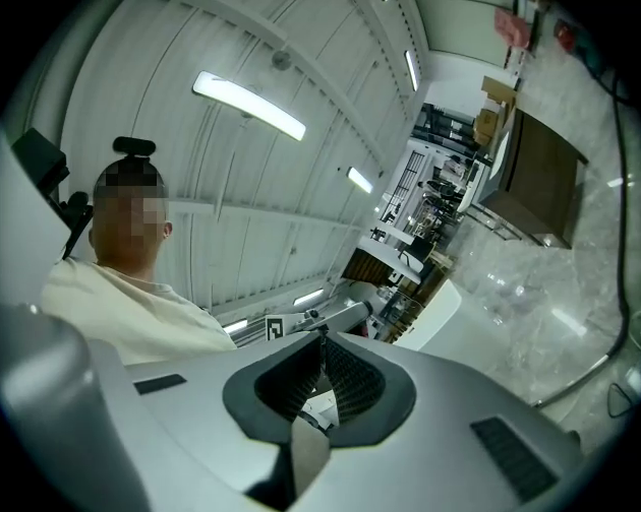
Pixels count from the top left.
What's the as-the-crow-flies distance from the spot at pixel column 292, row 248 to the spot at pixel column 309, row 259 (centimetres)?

I'd say 79.1 cm.

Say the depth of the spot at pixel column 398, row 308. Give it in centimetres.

About 390.1 cm from the camera.

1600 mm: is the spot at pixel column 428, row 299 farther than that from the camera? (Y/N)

Y.

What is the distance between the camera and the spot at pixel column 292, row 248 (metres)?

Maybe 2.938 m.

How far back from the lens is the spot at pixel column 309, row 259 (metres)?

The spot at pixel column 309, row 259 sits about 3.638 m away.

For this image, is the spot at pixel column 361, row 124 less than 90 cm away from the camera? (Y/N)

N.

